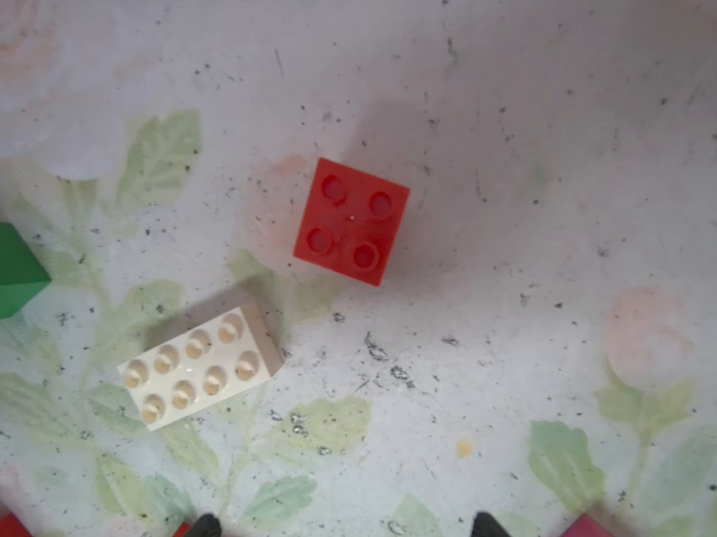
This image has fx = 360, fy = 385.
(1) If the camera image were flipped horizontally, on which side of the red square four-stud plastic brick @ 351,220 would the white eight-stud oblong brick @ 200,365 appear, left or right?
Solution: right
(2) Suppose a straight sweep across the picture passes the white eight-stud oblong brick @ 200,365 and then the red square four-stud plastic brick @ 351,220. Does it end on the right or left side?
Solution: right
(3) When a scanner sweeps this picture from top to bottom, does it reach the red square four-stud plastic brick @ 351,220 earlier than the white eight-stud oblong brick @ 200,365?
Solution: yes
